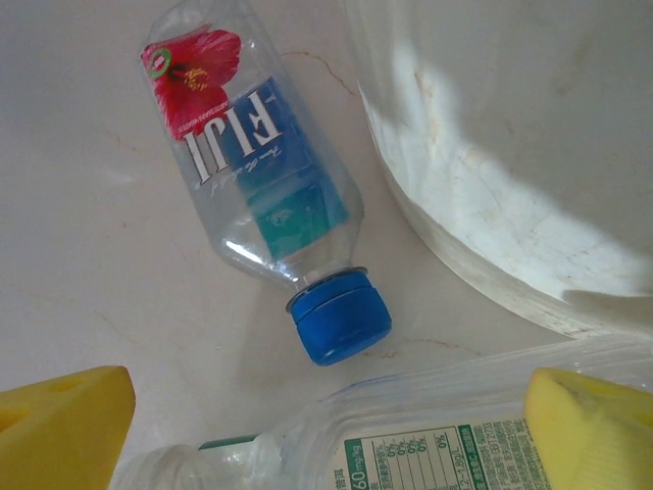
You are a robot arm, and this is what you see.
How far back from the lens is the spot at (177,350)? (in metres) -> 0.174 m.
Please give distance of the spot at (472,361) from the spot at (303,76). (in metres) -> 0.157 m.
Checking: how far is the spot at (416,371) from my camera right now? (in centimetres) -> 15.5 cm.
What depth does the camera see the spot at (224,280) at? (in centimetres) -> 18.0 cm.
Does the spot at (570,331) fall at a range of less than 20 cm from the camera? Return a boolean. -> True
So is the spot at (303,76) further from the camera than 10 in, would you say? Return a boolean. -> False
